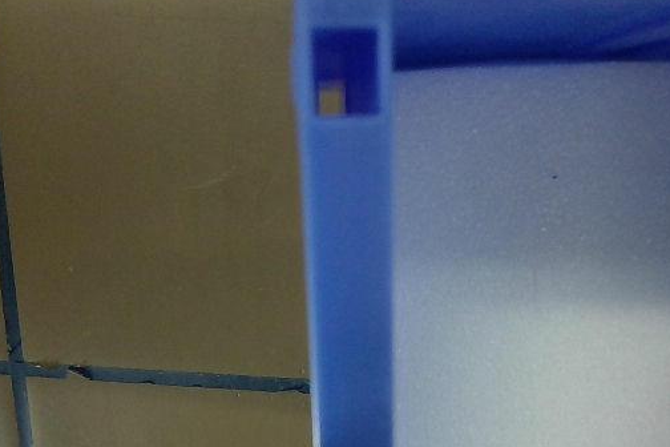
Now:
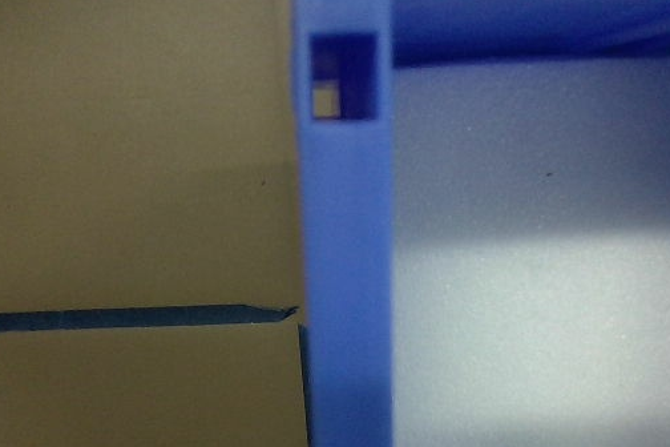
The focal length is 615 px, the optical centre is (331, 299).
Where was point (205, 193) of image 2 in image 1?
out of view
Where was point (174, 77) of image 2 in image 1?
out of view
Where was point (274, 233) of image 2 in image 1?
out of view
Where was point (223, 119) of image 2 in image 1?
out of view
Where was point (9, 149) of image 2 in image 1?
out of view
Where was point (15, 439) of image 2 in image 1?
out of view
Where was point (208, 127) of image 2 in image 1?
out of view
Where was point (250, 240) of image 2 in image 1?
out of view
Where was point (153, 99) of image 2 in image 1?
out of view
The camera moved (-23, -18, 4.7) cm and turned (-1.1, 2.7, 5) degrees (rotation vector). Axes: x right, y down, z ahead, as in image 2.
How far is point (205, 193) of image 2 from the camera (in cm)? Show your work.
Match in image 1: out of view, so can't triangulate
Depth ≈ 28.5 cm
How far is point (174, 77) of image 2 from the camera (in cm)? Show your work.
Match in image 1: out of view, so can't triangulate
Depth ≈ 27.2 cm
